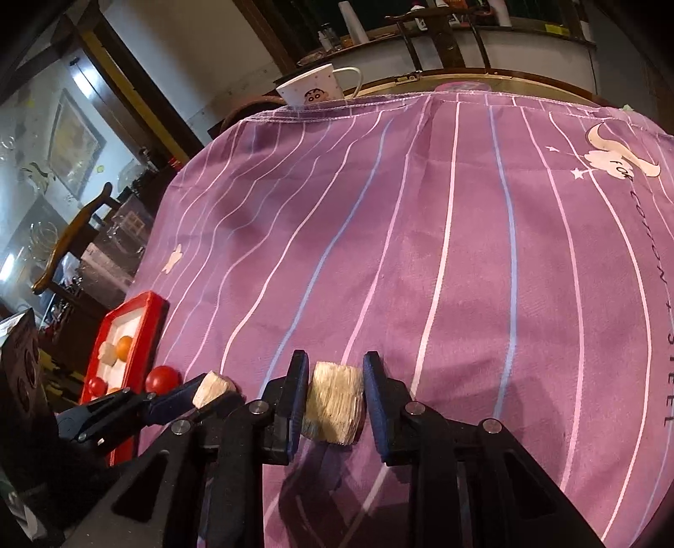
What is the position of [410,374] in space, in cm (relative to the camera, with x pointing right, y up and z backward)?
(3.7, -4.0, -11.7)

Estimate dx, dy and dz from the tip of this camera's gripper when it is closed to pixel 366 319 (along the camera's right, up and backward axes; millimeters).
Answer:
(18, 21, -15)

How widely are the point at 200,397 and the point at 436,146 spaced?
283mm

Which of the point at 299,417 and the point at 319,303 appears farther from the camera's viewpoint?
the point at 319,303

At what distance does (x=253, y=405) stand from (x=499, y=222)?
0.555 feet

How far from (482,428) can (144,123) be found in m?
1.784

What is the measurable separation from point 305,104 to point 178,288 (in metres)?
0.326

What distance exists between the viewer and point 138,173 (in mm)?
1046

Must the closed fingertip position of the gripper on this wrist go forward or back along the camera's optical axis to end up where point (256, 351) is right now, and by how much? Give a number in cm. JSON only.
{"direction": "forward", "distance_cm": 3.7}

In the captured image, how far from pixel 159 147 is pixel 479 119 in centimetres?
162.0

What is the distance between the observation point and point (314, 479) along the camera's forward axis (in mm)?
106

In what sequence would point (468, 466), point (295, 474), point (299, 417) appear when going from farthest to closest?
point (295, 474) > point (299, 417) > point (468, 466)

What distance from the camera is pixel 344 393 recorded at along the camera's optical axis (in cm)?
10.8

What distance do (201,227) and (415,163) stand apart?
0.914 ft

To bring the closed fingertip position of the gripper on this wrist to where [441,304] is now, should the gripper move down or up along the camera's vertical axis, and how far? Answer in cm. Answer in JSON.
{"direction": "up", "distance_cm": 2.9}

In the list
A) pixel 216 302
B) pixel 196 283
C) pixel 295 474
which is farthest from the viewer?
pixel 196 283

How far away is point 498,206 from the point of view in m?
0.145

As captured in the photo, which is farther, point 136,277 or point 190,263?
point 136,277

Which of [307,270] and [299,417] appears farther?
[307,270]

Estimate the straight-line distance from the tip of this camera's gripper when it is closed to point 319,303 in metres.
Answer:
0.048

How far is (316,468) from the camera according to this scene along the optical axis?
0.109 m

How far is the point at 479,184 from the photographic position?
162 millimetres

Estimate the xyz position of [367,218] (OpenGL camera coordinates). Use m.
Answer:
(0.026, 0.055, -0.190)

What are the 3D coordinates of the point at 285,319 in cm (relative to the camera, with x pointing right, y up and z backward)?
(-3.2, -1.9, -17.1)

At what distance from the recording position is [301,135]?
1.187ft

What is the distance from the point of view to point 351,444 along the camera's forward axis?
110 millimetres

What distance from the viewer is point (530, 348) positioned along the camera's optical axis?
9.6 centimetres
